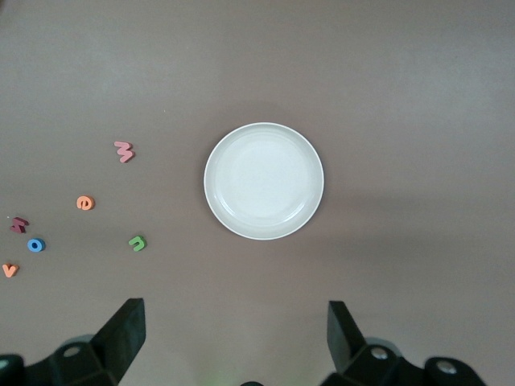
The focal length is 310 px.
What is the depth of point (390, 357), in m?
0.10
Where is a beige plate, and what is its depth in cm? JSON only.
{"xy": [265, 181], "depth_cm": 53.6}
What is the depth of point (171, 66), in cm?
49.9
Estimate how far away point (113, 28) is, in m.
0.49
